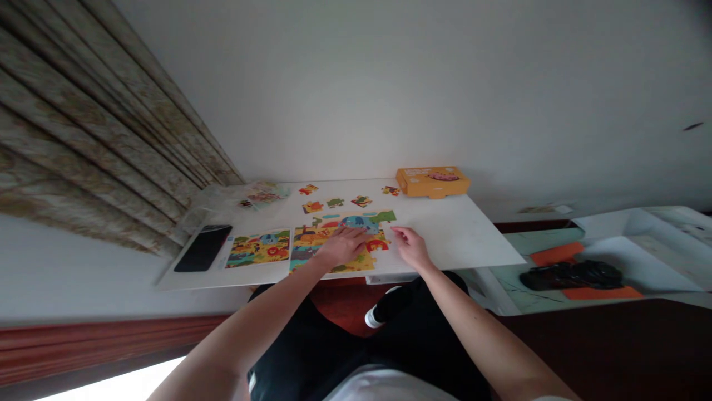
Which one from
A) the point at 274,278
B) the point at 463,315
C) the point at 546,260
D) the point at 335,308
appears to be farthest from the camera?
the point at 335,308

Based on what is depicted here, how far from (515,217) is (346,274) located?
4.162 ft

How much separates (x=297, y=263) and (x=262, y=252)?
0.347 feet

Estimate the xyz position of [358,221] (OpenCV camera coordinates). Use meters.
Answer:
(0.017, 0.085, 0.542)

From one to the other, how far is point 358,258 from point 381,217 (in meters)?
0.18

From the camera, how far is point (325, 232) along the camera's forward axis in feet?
1.67

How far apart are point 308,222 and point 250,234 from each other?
16.8 cm

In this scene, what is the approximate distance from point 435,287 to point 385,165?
21.01 inches

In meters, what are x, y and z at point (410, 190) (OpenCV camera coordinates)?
(0.199, -0.048, 0.601)

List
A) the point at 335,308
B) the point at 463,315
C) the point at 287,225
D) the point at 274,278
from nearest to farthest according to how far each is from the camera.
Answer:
the point at 463,315, the point at 274,278, the point at 287,225, the point at 335,308

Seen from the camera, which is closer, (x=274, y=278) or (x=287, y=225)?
(x=274, y=278)

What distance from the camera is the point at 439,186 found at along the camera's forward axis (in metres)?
0.61

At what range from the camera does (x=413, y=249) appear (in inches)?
16.28

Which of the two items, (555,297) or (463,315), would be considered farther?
(555,297)

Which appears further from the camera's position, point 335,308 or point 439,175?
point 335,308

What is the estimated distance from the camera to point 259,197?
0.59 m

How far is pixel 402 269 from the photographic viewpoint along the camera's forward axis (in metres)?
0.43

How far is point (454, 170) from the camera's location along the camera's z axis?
25.50 inches

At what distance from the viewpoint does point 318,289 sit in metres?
0.97

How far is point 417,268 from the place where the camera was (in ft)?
1.28

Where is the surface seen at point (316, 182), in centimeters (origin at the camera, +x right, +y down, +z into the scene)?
(-14.4, -9.7, 68.8)

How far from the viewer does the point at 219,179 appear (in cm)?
61.8

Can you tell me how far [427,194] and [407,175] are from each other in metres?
0.11
